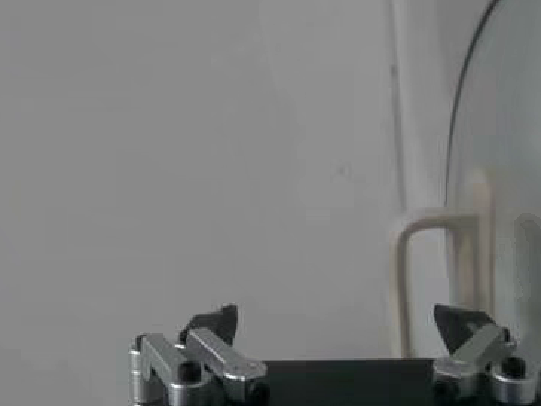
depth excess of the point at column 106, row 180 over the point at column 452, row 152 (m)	0.267
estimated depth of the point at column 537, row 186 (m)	0.205
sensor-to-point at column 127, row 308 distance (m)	0.599
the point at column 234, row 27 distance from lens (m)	0.556
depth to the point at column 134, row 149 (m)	0.580
